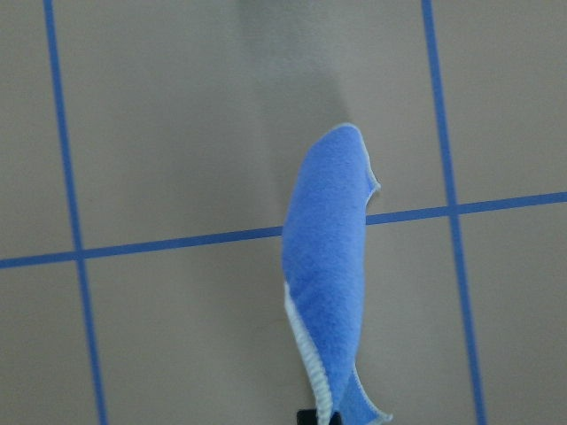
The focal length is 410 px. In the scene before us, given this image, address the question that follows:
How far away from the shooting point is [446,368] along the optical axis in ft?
1.39

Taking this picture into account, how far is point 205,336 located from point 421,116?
12.75 inches

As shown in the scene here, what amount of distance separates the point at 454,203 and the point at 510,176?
61 millimetres

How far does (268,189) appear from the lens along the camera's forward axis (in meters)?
0.43

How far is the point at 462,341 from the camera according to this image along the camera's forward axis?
1.383ft

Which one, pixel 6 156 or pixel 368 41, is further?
pixel 6 156

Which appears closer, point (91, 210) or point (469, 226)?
point (469, 226)

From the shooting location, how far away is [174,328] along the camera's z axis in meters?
0.44

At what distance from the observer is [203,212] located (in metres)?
0.44

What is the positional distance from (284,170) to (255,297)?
138 mm

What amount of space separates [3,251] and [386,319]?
42.6 centimetres

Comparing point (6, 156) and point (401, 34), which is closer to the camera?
point (401, 34)

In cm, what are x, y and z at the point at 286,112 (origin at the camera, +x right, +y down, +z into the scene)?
(0.2, -10.5, 43.2)

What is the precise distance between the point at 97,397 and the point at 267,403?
19.0cm

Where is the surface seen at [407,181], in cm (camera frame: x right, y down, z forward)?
(12.7, -3.0, 42.3)

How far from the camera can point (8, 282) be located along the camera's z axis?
1.497 feet

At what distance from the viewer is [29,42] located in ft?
1.47

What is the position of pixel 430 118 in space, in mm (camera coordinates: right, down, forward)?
(149, -96, 420)

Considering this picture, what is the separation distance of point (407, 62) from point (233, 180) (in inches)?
8.56

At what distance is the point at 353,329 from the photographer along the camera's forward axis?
0.696 ft

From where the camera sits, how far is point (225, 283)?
43.9cm
